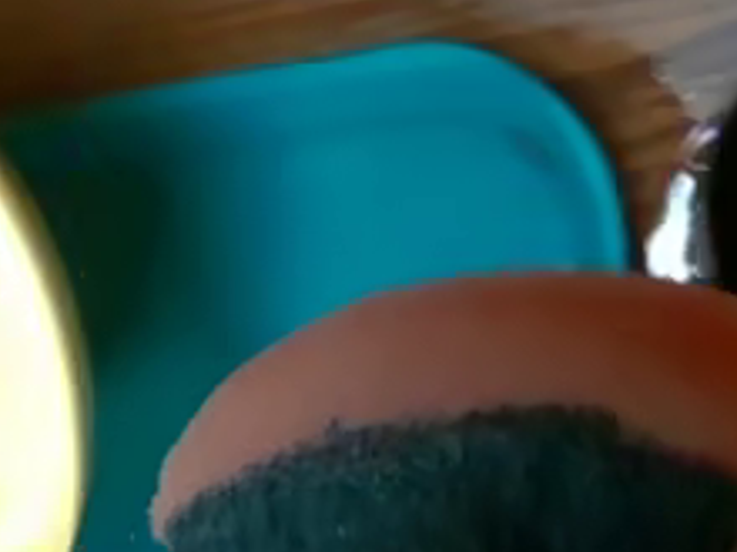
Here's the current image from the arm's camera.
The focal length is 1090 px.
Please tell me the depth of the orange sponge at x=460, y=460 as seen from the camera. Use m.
Close to 0.078 m.
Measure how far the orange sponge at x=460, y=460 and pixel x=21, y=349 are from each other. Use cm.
Straight line: 18.1 cm.
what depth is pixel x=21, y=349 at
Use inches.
9.5 in, roughly.
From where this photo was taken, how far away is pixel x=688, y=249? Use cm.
Estimated at 25.4 cm.
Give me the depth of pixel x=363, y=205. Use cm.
28.5 cm or so.
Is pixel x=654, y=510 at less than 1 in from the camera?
no
